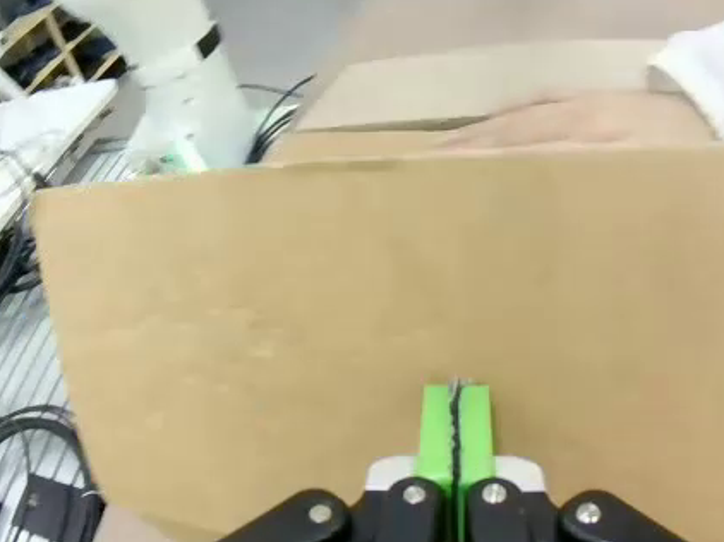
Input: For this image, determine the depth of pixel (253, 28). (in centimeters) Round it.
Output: Roughly 266 cm.
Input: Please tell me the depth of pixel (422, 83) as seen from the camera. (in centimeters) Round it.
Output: That's 37 cm.
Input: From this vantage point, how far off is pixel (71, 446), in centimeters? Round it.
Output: The depth is 54 cm.
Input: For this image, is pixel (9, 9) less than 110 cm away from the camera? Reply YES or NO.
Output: NO
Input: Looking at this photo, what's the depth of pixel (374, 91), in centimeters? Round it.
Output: I'd say 38 cm.
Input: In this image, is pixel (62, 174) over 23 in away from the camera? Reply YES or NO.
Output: YES
